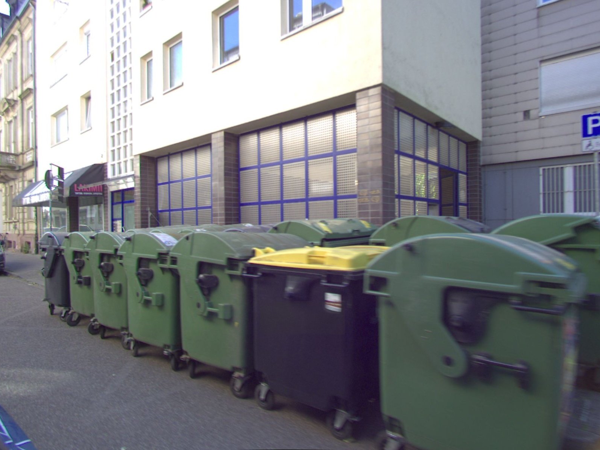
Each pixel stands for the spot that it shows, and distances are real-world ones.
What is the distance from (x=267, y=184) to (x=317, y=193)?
59.7 inches

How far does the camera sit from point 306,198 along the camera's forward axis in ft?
26.7

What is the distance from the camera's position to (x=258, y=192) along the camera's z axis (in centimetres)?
909

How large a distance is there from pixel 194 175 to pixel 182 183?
0.61 metres

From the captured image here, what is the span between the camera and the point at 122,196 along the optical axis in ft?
46.2

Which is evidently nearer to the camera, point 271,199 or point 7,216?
point 271,199

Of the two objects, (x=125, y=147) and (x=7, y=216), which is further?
(x=7, y=216)

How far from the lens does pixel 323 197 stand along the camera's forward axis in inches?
307

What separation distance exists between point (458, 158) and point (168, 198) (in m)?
8.76

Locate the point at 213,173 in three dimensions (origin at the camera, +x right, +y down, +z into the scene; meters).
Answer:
(-2.22, -1.28, 9.50)

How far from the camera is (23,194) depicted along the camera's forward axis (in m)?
17.8

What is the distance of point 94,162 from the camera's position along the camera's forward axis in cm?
1424

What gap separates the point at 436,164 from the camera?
9.00m

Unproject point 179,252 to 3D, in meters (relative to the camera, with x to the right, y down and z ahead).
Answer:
(-1.14, 0.25, 3.47)

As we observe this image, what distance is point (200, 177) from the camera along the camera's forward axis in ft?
35.2

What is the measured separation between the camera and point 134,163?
12391mm

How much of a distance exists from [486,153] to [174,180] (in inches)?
368

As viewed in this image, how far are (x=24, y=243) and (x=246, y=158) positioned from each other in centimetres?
1768

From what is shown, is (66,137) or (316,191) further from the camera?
(66,137)

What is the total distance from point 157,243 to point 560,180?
10.4 m

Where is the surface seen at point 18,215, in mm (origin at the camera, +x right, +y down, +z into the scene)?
(-16140, -514, 20952)

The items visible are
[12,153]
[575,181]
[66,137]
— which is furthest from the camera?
[12,153]

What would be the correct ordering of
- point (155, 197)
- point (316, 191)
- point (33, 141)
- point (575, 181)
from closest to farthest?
point (316, 191) < point (575, 181) < point (155, 197) < point (33, 141)
